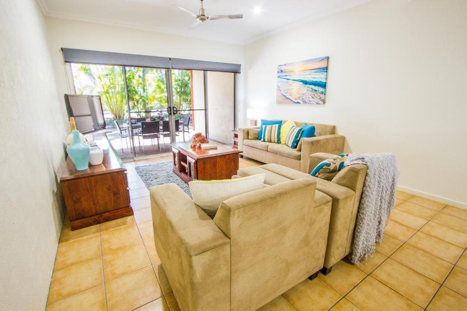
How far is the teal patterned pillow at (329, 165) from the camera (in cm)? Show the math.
Opposite edges: (310, 173), (346, 160)
True size ≈ 32.2 cm
Size in the image = √((346 − 310)² + (173 − 160)²) = 38 px
Focal length ≈ 220 px
Depth = focal length × true size ÷ size in the image = 220 × 32.2 ÷ 38 = 186.4 cm
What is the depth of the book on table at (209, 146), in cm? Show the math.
Opposite edges: (201, 146), (217, 146)
True size ≈ 26.0 cm
Size in the image = 217 − 201 = 16 px
Depth = focal length × true size ÷ size in the image = 220 × 26.0 ÷ 16 = 357.5 cm
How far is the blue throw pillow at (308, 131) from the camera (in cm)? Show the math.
Opposite edges: (301, 130), (315, 130)
True size ≈ 23.7 cm
Size in the image = 315 − 301 = 14 px
Depth = focal length × true size ÷ size in the image = 220 × 23.7 ÷ 14 = 372.4 cm
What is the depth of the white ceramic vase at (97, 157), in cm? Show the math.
Opposite edges: (96, 146), (96, 165)
True size ≈ 22.0 cm
Size in the image = 165 − 146 = 19 px
Depth = focal length × true size ÷ size in the image = 220 × 22.0 ÷ 19 = 254.7 cm
